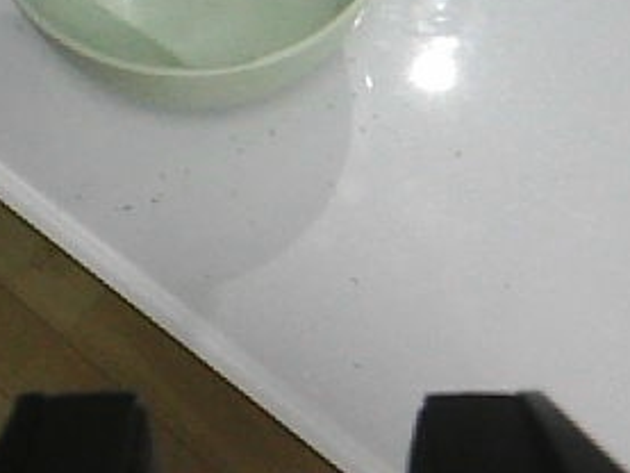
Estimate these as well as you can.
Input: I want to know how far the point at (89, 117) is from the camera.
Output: 15.5 inches
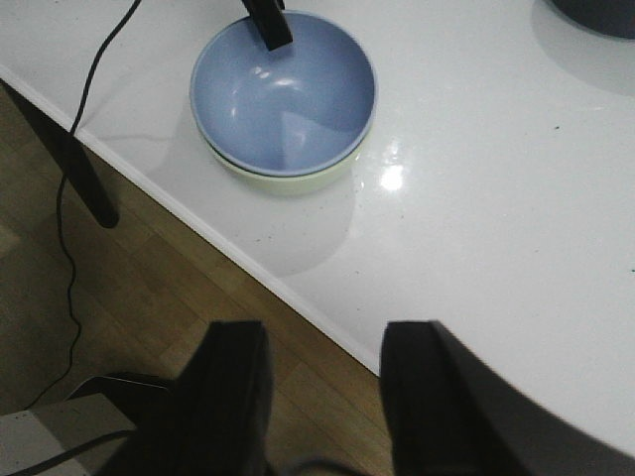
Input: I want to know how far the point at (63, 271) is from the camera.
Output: 46.7 inches
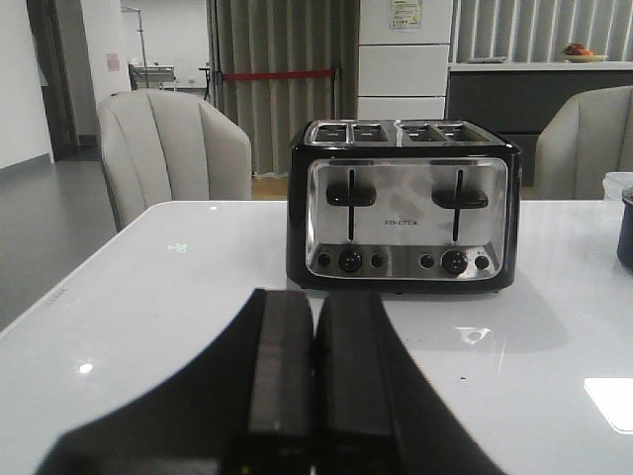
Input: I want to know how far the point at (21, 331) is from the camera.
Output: 19.8 inches
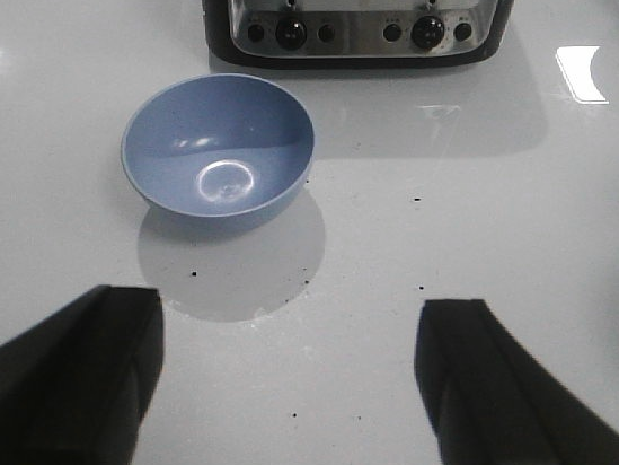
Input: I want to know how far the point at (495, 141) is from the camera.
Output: 18.2 inches
